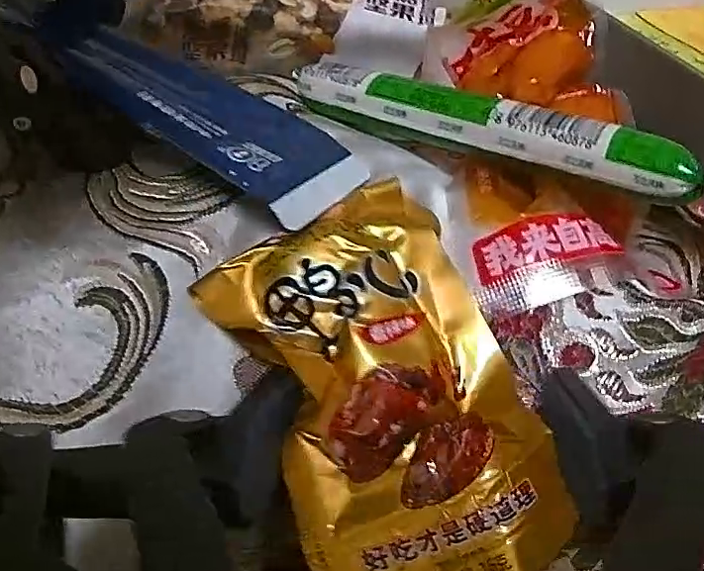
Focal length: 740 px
Which is nearer to the camera, would you say: the spot at x=56, y=385 or the spot at x=133, y=178?
A) the spot at x=133, y=178
B) the spot at x=56, y=385
-> B
Which lies at the greater depth: the spot at x=657, y=398 or the spot at x=24, y=163?
A) the spot at x=657, y=398
B) the spot at x=24, y=163
-> B
What is the direct line distance between the spot at x=56, y=385 and the spot at x=133, y=178?
A) 4.9 inches
B) 2.6 inches
C) 1.4 inches
-> B
How far back from the lens is the spot at x=39, y=161?
A) 7.6 inches
B) 15.5 inches
C) 64.3 inches
D) 31.6 inches
-> A
How far apart are the spot at x=159, y=309 and the spot at x=24, y=163 in real space, point to point?
A) 9.1 inches
B) 6.0 inches
C) 3.9 inches
D) 2.6 inches
-> D
What's the depth of the spot at x=159, y=309 in this frame?
A) 3.9 inches
B) 6.7 inches
-> B
How far away does the spot at x=50, y=384 sit from the point where this was shot?
A) 5.9 inches
B) 3.2 inches
-> A
